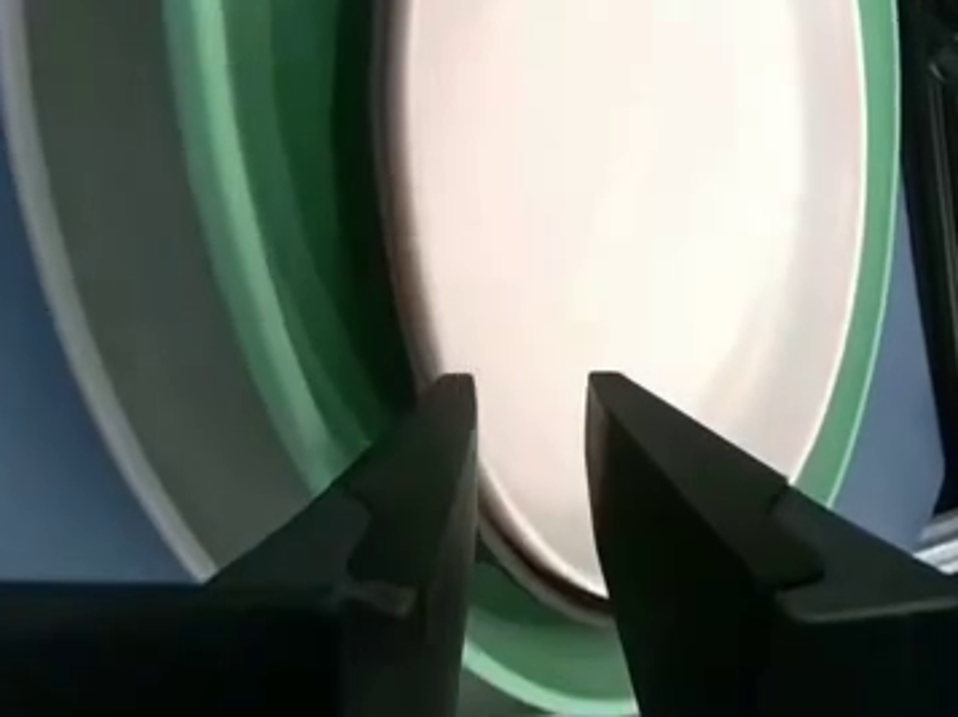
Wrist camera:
> The grey plate at (63, 167) is how far from the camera?
around 10.2 centimeters
> The light green plate at (283, 224) is how far from the camera?
around 11.2 centimeters
> Work out how far left or right the grey plate at (63, 167) is from the claw.
left: 5.5 centimeters
> State the lateral offset of the light green plate at (283, 224) with respect to the gripper tips.
left: 3.1 centimeters
> how much up/down does the arm need to go, in the end effector's frame, to face the grey plate at (63, 167) straight on
up: 3.0 centimeters
